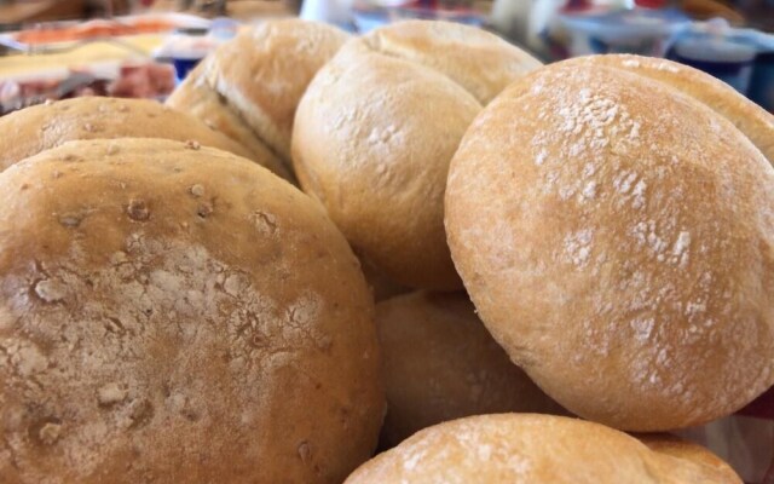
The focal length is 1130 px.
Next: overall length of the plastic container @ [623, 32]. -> 8.4 centimetres
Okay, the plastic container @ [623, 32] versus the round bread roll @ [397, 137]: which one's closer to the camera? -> the round bread roll
